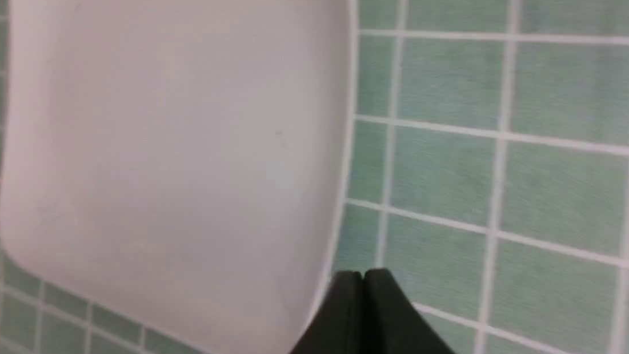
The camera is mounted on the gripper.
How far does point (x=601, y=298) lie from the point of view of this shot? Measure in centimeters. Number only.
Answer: 19.9
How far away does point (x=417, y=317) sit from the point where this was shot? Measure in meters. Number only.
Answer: 0.091
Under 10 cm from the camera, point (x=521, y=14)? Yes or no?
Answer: No.
